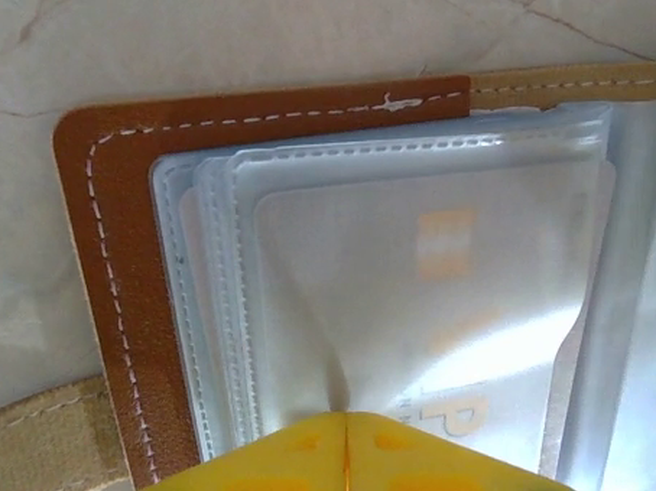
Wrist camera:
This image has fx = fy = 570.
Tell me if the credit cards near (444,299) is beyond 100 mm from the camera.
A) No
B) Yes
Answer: A
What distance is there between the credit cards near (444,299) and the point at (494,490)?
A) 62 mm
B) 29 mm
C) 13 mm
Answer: B
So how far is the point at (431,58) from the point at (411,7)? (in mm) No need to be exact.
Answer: 8 mm.
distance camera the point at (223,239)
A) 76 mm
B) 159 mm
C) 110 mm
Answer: A
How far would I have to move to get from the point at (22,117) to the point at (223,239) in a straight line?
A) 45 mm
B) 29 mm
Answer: B
